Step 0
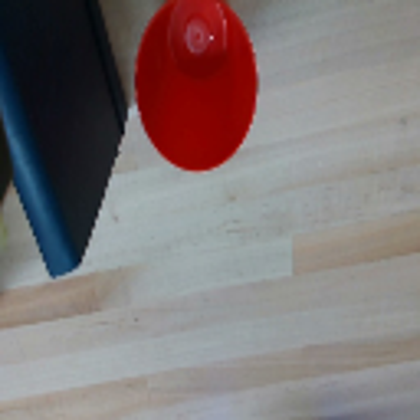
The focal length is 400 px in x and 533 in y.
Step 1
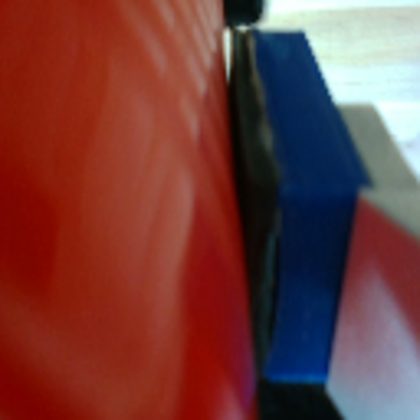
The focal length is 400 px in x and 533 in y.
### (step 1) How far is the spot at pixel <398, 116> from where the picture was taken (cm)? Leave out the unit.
36.7

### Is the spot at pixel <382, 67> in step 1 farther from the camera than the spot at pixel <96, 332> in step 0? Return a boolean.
false

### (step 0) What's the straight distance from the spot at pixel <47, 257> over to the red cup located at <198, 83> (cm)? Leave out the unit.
15.5

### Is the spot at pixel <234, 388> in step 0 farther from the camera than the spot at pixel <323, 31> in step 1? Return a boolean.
true

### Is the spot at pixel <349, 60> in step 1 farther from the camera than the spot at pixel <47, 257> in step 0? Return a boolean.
true

